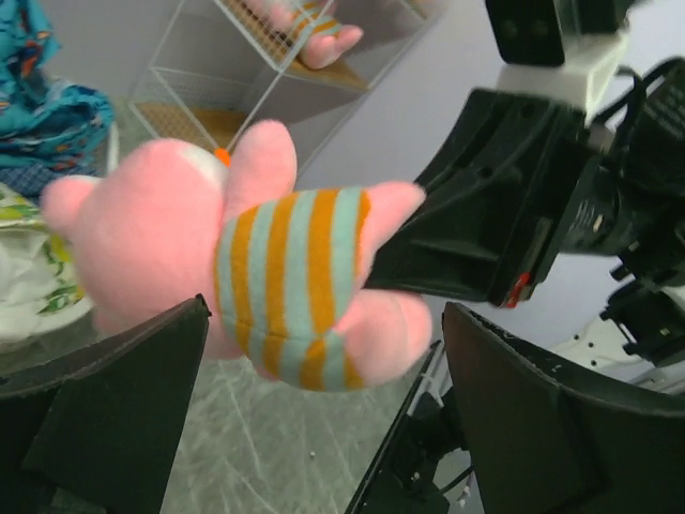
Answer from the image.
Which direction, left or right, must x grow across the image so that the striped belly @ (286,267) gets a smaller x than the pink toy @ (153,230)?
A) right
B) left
B
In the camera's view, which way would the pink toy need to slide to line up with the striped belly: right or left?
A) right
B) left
A
